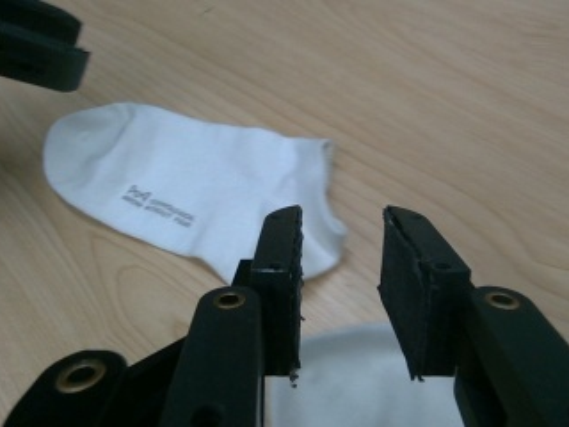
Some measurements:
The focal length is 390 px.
Q1. What is the distance between the point at x=185, y=82 and the point at x=100, y=32, measured point to point? I need it in metres. Roughly is fine.
A1. 0.11 meters.

Q2. Give me the depth of the point at x=527, y=255. I need it in metres. Roughly is fine.
A2. 0.16 meters.

Q3. How far does the point at x=315, y=225 lie from the point of view of this shot? I need it in metres. Roughly is fine.
A3. 0.19 meters.

Q4. checking depth order, the point at x=267, y=285 or the point at x=185, y=82 nearer the camera?
A4. The point at x=267, y=285.

Q5. Please compute the straight-line distance between the point at x=450, y=346 and the point at x=267, y=285. I need it in metres. Roughly is fine.
A5. 0.04 meters.

Q6. Is the point at x=416, y=296 or is the point at x=100, y=32 the farther one from the camera?
A6. The point at x=100, y=32.

